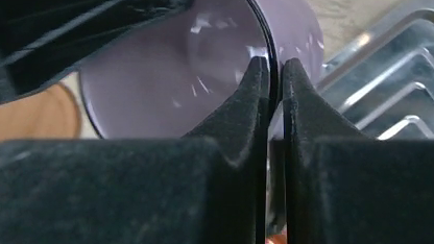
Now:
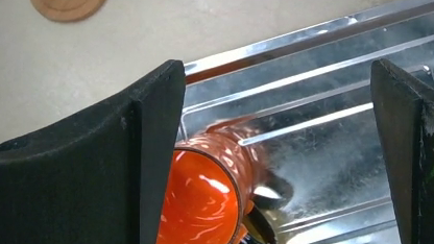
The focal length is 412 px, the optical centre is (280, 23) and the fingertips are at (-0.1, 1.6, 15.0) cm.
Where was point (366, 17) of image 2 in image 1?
[344, 57]
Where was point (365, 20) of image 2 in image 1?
[344, 61]
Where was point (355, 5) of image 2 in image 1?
[328, 49]
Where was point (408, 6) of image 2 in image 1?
[380, 32]
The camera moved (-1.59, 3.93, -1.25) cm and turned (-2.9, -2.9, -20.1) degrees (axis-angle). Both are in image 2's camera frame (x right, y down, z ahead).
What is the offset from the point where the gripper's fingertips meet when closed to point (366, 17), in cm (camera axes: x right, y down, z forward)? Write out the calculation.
In image 1: (344, 57)
Lens distortion: small
With the camera's turn undone = (344, 57) rotated by (2.9, 2.9, 20.1) degrees = (353, 60)
Disparity in y = 60 - 17 = 43 px
Pixels from centre = 60 - 23 = 37 px
Depth = (focal length · move down - pixels from centre · move ahead) / disparity = (412 · 3.93 - 37 · (-1.25)) / 43 = (1619.16 - (-46.25)) / 43 = 1665.41 / 43 = 38.7 cm
Right of the camera = (x - centre x) · depth / focal length = (366 - 280) · 38.7 / 412 = 8.1 cm
Down from the camera = (y - centre y) · depth / focal length = (17 - 23) · 38.7 / 412 = -0.6 cm
Offset = (right, down, depth) - fingertips = (8.1, -0.6, 38.7) - (-0.1, 1.6, 15.0) = (8.2, -2.2, 23.7) cm
Is that point where the fingertips would close? no
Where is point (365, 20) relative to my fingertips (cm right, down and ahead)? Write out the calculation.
In image 1: (344, 61)
Lens distortion: small
With the camera's turn undone = (344, 61) rotated by (2.9, 2.9, 20.1) degrees = (351, 64)
Disparity in y = 64 - 20 = 44 px
Pixels from centre = 64 - 23 = 41 px
Depth = (focal length · move down - pixels from centre · move ahead) / disparity = (412 · 3.93 - 41 · (-1.25)) / 44 = (1619.16 - (-51.25)) / 44 = 1670.41 / 44 = 38.0 cm
Right of the camera = (x - centre x) · depth / focal length = (365 - 280) · 38.0 / 412 = 7.8 cm
Down from the camera = (y - centre y) · depth / focal length = (20 - 23) · 38.0 / 412 = -0.3 cm
Offset = (right, down, depth) - fingertips = (7.8, -0.3, 38.0) - (-0.1, 1.6, 15.0) = (7.9, -1.9, 23.0) cm
Is that point where the fingertips would close? no
